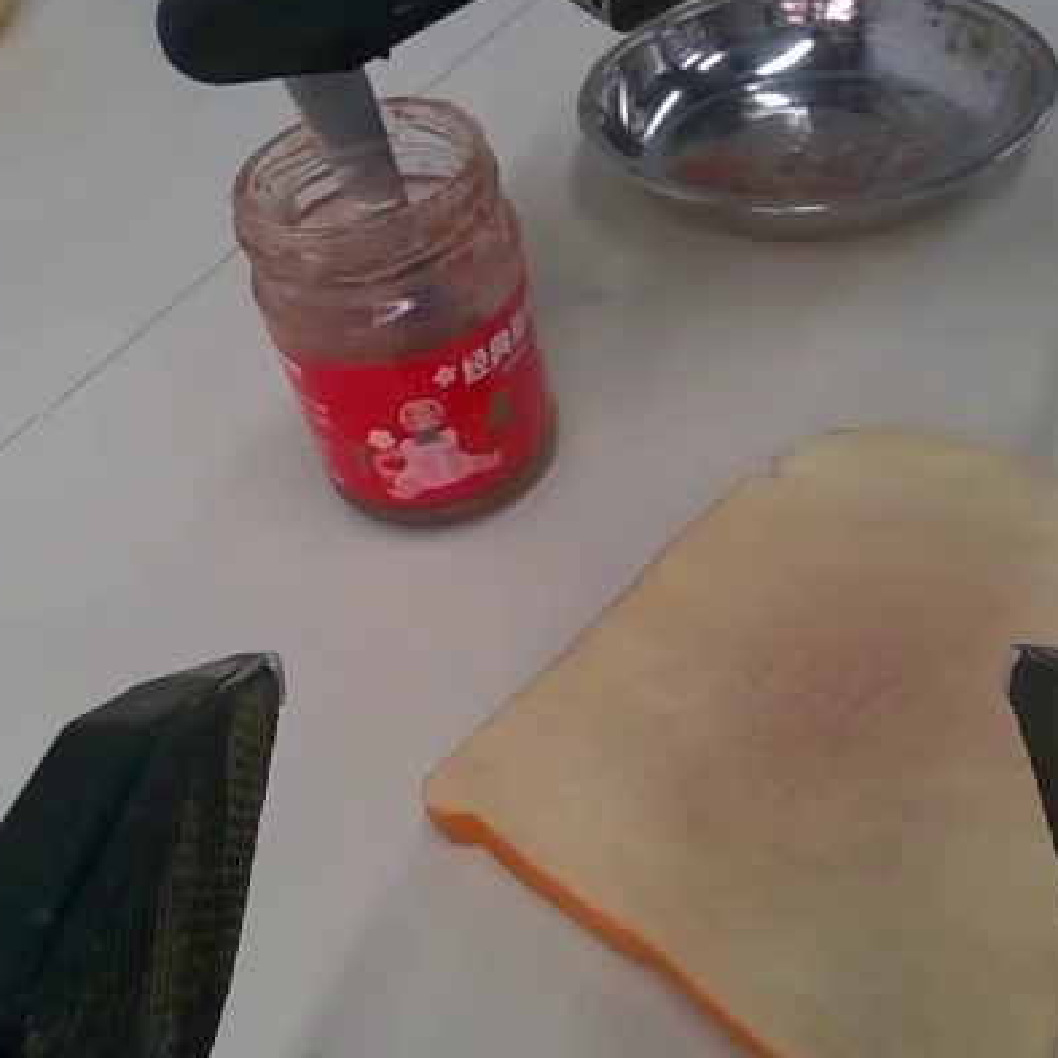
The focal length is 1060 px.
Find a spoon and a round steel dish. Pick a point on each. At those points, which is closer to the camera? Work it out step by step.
Spoon: at (347, 130), depth ~ 20.9 cm
Round steel dish: at (825, 106), depth ~ 34.7 cm
Compare the depths: 20.9 < 34.7
Closer: spoon
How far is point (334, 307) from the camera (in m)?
0.21
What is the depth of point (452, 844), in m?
0.20
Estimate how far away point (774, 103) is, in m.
0.35
